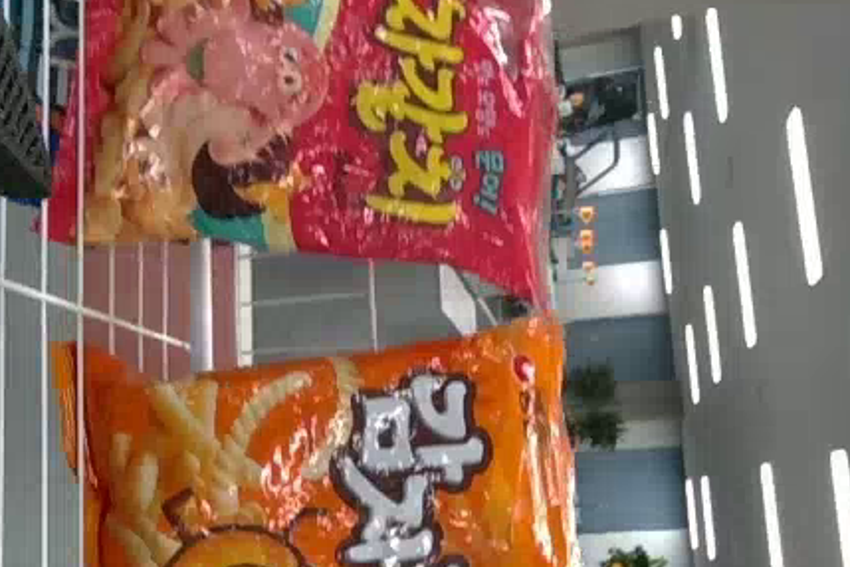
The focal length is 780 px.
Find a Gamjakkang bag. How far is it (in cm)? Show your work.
Position in the image: (314, 528)
Opposite edges: (94, 547), (571, 499)
Size in the image = sqrt((571 - 94)^2 + (547 - 499)^2) = 479 px
Real size: about 20.9 cm
Distance from the camera = focal length * real size / size in the image = 780 * 20.9 / 479 = 34.0 cm
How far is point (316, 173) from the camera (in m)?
0.345
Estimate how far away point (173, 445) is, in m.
0.312
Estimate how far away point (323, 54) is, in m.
0.350
